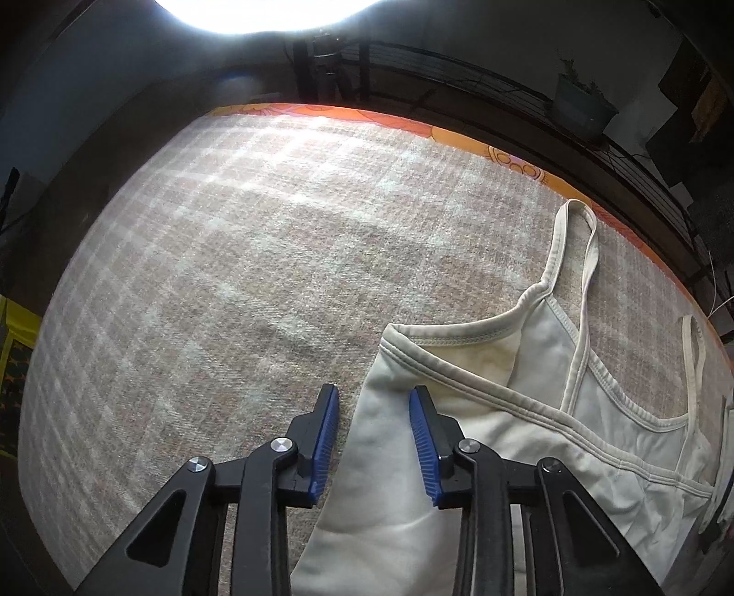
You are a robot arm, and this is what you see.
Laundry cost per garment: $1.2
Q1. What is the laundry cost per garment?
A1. The laundry cost is $1.2 per garment.

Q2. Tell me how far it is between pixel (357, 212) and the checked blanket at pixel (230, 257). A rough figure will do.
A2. 84mm

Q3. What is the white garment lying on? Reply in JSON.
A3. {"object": "white garment", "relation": "on", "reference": "checked cloth"}

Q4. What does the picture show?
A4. A gripper with blue-padded fingers is positioned at a white strappy top lying on a checked cloth under a bright light.

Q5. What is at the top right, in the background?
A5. A potted plant

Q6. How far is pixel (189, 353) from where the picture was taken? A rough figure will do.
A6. 134mm

